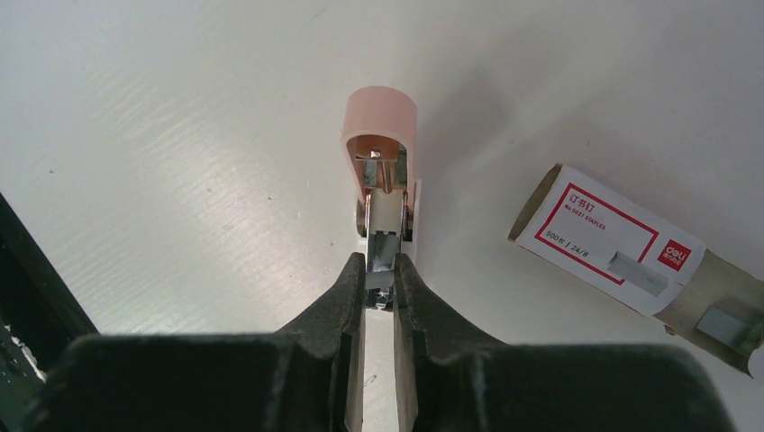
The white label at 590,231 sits 16 cm from the camera.
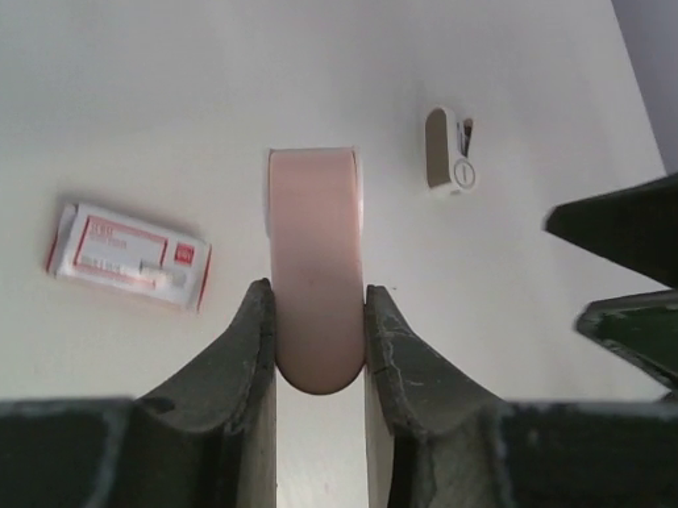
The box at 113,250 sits 29 cm from the camera.
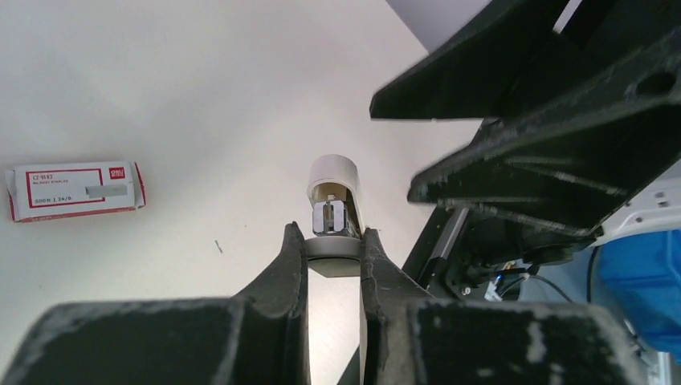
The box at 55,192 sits 24 cm from the camera.
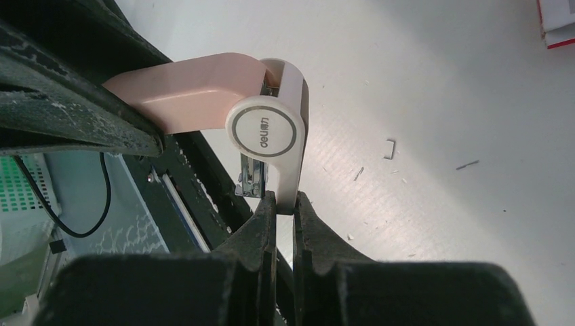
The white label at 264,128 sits 9 cm from the camera.
